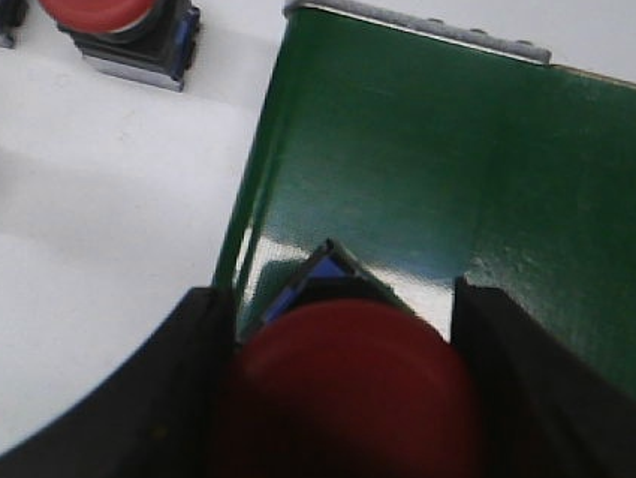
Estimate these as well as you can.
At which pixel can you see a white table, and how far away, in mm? (86,277), 278 millimetres
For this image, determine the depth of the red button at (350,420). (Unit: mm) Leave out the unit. 100
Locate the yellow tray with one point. not in frame
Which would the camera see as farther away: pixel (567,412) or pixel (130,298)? pixel (130,298)
